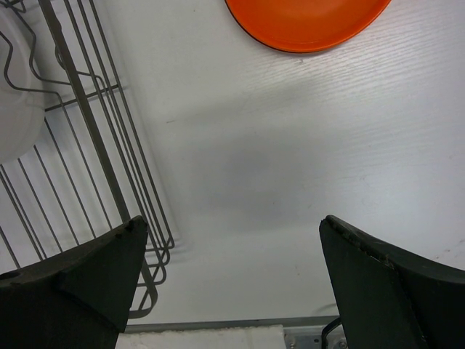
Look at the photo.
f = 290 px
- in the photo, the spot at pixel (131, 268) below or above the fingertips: below
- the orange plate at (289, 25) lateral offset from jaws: right by 5 centimeters
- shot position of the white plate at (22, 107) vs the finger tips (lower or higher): higher
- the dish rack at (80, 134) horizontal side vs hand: left
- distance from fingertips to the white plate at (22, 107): 25 centimeters
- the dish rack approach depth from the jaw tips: 18 centimeters
